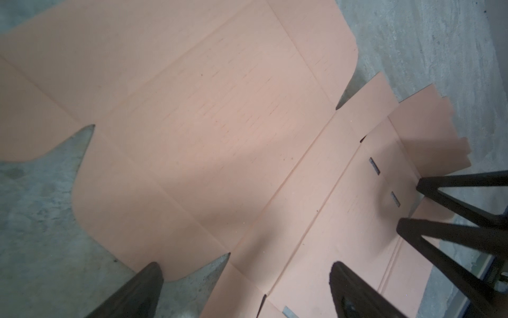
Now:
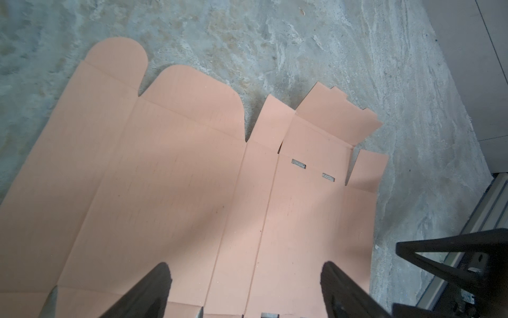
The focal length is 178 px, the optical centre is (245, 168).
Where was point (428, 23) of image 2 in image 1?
out of view
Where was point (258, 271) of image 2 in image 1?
[280, 264]
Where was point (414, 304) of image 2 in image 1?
[446, 310]
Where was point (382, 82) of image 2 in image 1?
[430, 47]
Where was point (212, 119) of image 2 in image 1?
[228, 52]
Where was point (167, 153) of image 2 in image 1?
[163, 87]
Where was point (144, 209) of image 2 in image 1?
[124, 164]
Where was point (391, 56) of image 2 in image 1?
[440, 18]
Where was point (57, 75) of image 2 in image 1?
out of view
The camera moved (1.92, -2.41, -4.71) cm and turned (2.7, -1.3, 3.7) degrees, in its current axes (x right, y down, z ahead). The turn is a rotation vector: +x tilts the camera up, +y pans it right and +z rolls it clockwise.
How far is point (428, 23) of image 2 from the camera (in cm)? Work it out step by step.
Match in image 1: out of view, so can't triangulate
Estimated depth ≈ 36.1 cm
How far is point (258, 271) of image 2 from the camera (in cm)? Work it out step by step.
Match in image 1: (280, 264)
Lens distortion: small, but non-square pixels can throw off triangulation
Estimated depth ≈ 17.0 cm
